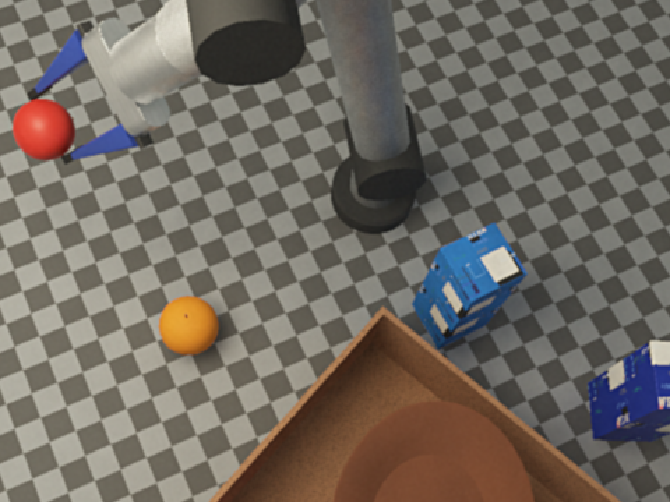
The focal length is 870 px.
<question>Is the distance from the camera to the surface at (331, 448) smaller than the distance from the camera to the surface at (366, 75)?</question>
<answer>nope</answer>
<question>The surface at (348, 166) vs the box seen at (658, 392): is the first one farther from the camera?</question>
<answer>yep</answer>
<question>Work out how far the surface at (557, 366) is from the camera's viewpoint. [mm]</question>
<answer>1118 mm</answer>
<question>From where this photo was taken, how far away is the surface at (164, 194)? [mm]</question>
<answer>1165 mm</answer>
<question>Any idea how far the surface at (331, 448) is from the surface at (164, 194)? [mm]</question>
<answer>404 mm</answer>
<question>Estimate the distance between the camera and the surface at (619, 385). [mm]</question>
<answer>1014 mm</answer>
